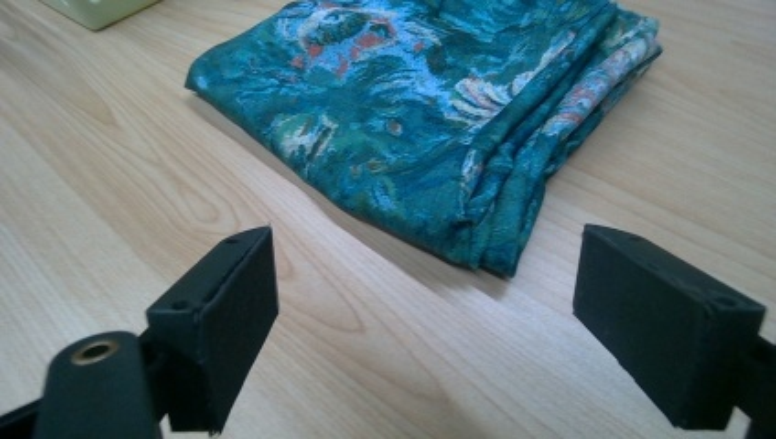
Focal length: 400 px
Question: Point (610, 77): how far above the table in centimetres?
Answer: 3.2

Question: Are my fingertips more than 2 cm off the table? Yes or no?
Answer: Yes.

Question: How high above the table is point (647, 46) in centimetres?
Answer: 2.9

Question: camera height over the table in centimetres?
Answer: 15.4

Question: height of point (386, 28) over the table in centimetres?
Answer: 2.7

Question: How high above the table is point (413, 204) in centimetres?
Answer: 2.5

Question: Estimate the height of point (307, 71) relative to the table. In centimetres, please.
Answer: 1.6

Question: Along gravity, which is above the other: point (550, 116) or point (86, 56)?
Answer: point (550, 116)

